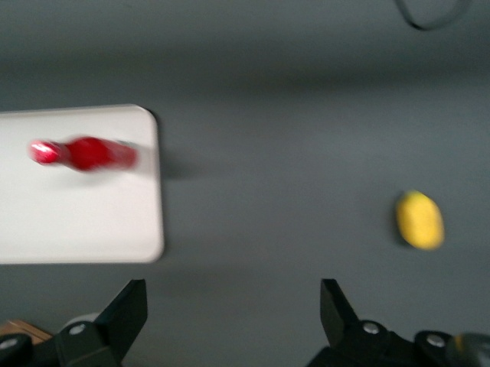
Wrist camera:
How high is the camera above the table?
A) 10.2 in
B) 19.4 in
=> B) 19.4 in
